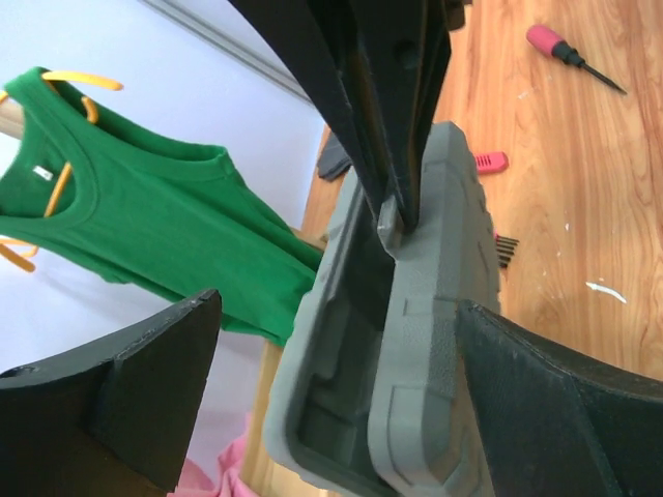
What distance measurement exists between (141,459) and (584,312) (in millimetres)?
336

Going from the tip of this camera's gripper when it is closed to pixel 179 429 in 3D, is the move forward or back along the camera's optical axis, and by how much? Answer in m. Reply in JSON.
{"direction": "back", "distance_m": 0.035}

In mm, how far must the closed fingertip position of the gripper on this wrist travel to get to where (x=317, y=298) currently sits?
44

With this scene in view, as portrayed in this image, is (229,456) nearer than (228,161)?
No

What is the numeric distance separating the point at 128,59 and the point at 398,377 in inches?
34.33

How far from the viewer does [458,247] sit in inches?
6.67

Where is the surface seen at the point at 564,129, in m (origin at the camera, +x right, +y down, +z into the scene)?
(0.226, -0.123, 0.401)

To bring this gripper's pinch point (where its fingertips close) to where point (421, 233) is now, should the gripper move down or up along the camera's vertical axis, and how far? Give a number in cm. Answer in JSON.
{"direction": "up", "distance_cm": 2.7}

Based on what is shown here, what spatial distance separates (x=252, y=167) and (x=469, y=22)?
497 mm

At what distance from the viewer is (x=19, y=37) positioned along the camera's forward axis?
68.1cm

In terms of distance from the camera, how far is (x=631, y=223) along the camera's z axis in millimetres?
317

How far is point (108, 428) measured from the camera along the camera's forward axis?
79 mm

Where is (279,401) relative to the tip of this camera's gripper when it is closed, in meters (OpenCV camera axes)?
(-0.023, 0.042, 0.015)

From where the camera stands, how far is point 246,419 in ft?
2.40

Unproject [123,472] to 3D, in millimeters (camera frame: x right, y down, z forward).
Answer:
(-46, 47, 85)

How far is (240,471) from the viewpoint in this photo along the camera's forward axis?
1.964 ft

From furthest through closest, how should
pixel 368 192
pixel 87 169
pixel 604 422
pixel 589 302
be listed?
1. pixel 87 169
2. pixel 589 302
3. pixel 368 192
4. pixel 604 422

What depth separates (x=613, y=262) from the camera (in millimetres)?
318

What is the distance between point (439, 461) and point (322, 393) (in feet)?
0.22

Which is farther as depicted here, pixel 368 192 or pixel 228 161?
pixel 228 161

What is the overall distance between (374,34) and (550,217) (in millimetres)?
329

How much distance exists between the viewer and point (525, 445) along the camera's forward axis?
9.1 centimetres

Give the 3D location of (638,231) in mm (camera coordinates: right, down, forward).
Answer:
(234, -16, 311)

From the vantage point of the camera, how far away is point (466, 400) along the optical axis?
0.458 feet

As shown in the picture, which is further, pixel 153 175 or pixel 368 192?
pixel 153 175

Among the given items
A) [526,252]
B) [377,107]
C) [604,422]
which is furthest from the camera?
[526,252]

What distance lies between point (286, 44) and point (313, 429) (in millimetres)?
148
